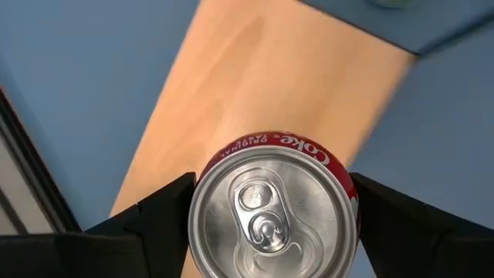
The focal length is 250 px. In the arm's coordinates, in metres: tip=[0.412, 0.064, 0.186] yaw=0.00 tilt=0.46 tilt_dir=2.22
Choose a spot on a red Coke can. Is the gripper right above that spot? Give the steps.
Red Coke can: at (275, 212)
Spot straight below the gripper: (272, 185)
Gap right in the picture ≈ 0.005 m
Gap up in the picture ≈ -0.007 m
Picture right, in the arm's axes = (cos(yaw), sin(yaw)) = (cos(0.00), sin(0.00)) = (1.000, 0.000)
Picture up, in the arm's axes = (-sin(yaw), cos(yaw)) = (0.000, 1.000)
Move = gap right × picture right + gap up × picture up = 0.005 × (1.000, 0.000) + (-0.007) × (0.000, 1.000) = (0.005, -0.007) m
Target = tip + move = (0.412, 0.064) + (0.005, -0.007) = (0.417, 0.057) m
Distance to move = √(0.005² + (-0.007)²) = 0.009 m
Lined up (within 0.02 m)? 0.009 < 0.02, so yes
